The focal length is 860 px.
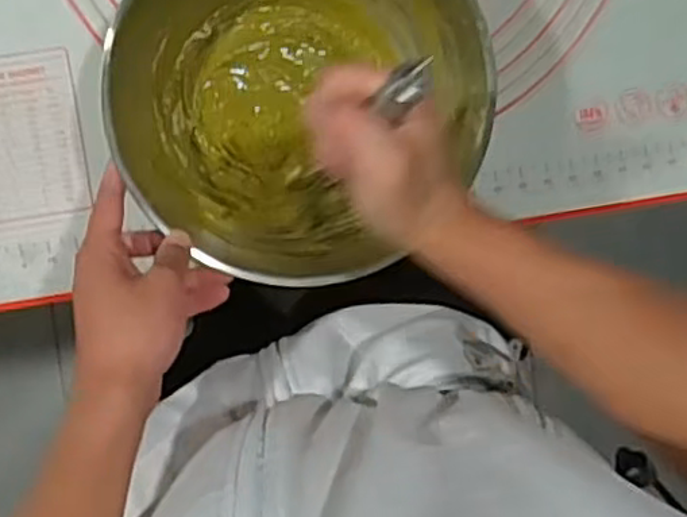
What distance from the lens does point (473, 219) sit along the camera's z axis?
441 millimetres

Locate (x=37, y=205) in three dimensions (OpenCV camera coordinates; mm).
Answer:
(-225, -38, 615)

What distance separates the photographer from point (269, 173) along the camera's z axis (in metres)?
0.612

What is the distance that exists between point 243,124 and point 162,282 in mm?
169

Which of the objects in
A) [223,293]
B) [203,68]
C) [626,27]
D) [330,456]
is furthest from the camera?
[626,27]

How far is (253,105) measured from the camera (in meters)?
0.606

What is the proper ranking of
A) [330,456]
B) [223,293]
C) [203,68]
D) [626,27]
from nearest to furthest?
[330,456]
[223,293]
[203,68]
[626,27]

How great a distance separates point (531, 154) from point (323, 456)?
0.350 m

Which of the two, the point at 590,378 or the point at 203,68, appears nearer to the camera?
the point at 590,378

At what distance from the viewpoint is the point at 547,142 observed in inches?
26.14

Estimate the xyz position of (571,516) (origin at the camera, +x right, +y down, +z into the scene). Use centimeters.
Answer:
(7.8, 8.9, 30.9)

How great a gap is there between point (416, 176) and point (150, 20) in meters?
0.224

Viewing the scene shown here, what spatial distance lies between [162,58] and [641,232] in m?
0.774

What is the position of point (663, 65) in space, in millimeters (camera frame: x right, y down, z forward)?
(245, -149, 671)

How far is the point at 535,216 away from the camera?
670 mm

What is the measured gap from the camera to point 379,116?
409mm

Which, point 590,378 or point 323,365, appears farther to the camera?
point 323,365

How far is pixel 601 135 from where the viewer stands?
0.669 m

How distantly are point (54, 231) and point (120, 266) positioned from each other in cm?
16.5

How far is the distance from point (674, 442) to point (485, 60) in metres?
0.259

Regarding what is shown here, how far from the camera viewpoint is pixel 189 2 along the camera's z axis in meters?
0.552

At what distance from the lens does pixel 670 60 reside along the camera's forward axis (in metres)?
0.672
